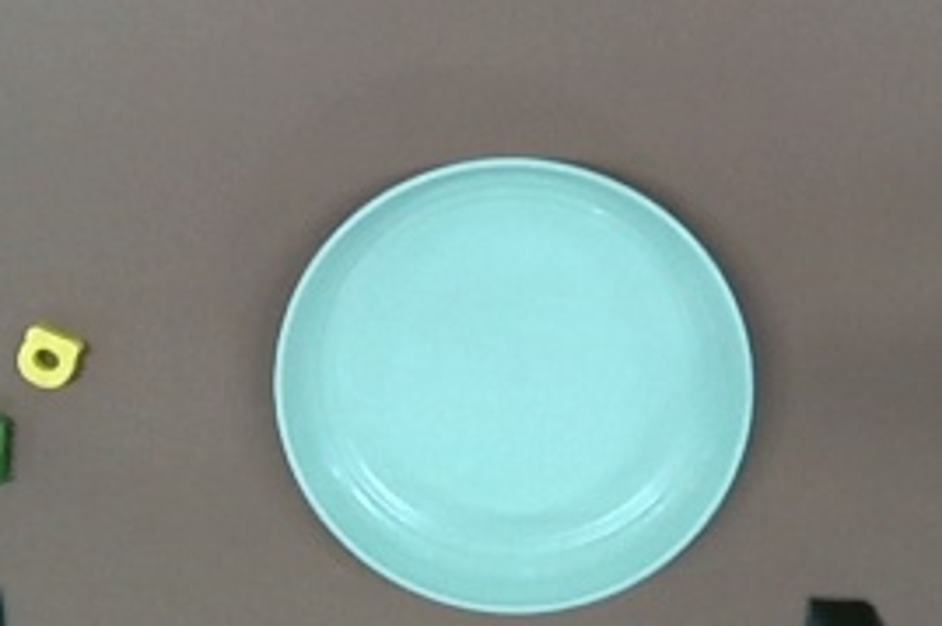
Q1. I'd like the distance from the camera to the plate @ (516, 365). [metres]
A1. approximately 0.583 metres

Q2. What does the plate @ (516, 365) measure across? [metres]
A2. approximately 0.198 metres

